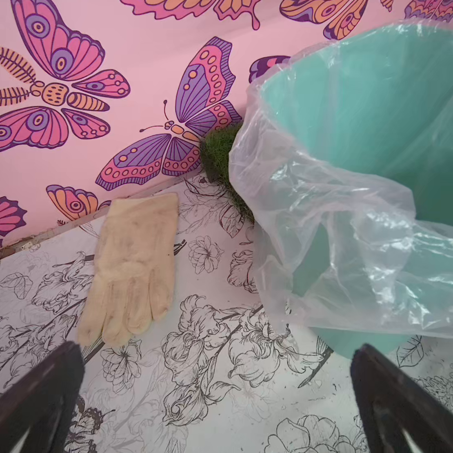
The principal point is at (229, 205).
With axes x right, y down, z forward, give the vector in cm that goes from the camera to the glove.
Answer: [-12.8, 12.1, 40.9]
